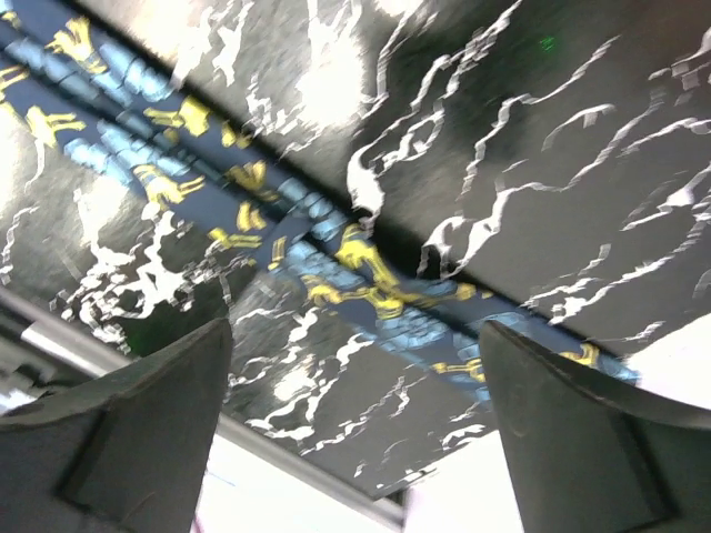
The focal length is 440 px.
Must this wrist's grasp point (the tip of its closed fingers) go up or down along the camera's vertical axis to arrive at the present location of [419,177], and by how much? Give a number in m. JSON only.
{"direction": "up", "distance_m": 0.064}

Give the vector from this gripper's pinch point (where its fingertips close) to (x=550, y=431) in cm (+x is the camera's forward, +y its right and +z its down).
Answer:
(-5.5, 4.3, 1.6)

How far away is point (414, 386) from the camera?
11.53 inches

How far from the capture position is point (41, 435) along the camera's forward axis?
0.060m

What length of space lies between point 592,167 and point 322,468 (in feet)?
1.041

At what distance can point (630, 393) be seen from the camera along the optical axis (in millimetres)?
83

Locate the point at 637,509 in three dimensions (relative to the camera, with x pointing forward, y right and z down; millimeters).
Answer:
(67, 43, 37)

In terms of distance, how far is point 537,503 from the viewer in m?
0.102

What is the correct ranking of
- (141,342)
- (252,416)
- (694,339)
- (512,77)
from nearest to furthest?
1. (512,77)
2. (694,339)
3. (141,342)
4. (252,416)

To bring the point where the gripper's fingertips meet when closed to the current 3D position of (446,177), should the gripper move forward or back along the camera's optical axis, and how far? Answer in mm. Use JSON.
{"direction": "forward", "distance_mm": 56}

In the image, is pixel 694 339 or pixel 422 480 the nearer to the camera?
pixel 694 339

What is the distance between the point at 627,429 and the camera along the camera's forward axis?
6.8 centimetres

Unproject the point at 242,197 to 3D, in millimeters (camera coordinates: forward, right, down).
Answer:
(217, -58, -37)

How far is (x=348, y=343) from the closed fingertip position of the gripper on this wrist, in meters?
0.135

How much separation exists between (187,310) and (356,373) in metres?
0.122

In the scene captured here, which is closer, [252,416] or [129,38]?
[129,38]

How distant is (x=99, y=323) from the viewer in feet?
1.052

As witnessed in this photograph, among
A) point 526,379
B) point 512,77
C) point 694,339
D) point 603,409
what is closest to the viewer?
point 603,409

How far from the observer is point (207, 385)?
0.406ft

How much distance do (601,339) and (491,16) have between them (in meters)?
0.177

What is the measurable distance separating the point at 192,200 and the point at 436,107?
12.7 cm

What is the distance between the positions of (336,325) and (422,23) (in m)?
0.172

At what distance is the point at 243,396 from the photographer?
33.8cm

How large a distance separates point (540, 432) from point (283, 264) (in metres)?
0.158

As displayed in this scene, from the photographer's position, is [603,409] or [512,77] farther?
[512,77]

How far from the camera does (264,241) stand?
0.223 metres

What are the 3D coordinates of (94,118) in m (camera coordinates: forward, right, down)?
(0.206, -0.127, -0.073)
